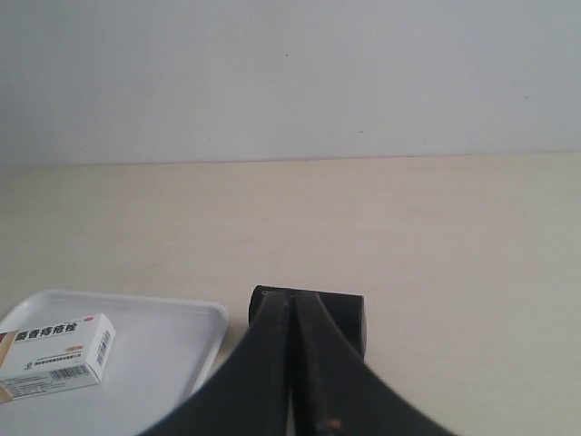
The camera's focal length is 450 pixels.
Range to the surface at (556, 292)?
=> Approx. 0.413 m.
From this vantage point, how far off is the surface at (137, 421)?
=> Approx. 0.377 m.
At what distance from the camera does the tray seen at (172, 341) appear?
=> Approx. 0.444 m.
What depth does the camera see the surface at (114, 413) at?
=> Approx. 0.387 m.
